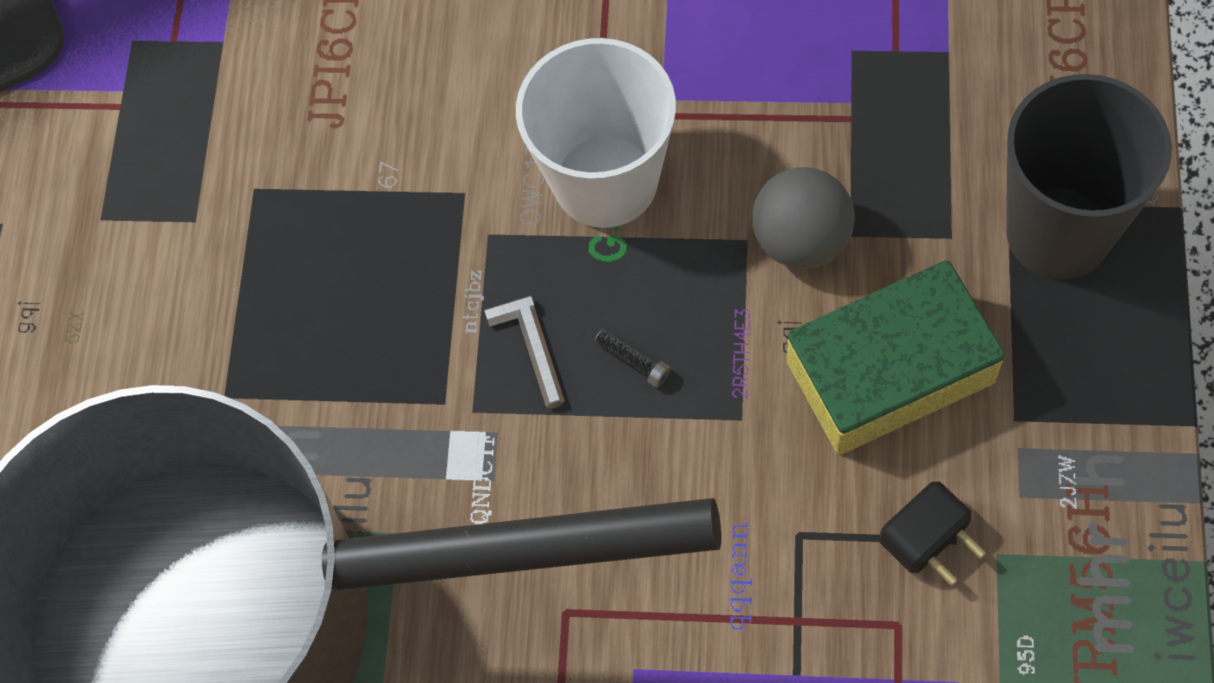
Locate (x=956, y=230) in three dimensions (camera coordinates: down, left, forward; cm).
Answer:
(-5.7, -17.8, 97.2)

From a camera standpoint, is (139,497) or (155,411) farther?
(139,497)

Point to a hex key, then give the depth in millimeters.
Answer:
(532, 345), 953 millimeters

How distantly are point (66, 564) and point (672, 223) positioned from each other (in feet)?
1.135

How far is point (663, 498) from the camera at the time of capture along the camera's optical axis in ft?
3.038

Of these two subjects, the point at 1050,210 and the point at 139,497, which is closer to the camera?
the point at 1050,210

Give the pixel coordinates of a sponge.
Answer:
[894, 356]

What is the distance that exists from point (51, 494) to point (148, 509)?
0.054 metres

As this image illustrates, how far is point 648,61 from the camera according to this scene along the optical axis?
3.066 ft

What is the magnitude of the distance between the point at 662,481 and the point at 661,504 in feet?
0.417

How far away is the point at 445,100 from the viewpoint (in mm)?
1021

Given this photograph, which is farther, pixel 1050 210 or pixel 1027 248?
pixel 1027 248

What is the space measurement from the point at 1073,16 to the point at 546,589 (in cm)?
41.6

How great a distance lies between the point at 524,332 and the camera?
959mm

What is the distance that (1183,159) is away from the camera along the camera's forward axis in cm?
189.4

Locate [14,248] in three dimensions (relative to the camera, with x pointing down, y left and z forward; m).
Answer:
(-0.049, 0.311, 1.003)

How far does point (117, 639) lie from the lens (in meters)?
0.912

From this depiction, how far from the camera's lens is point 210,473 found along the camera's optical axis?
3.089 ft

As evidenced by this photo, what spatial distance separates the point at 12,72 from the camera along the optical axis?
3.391ft
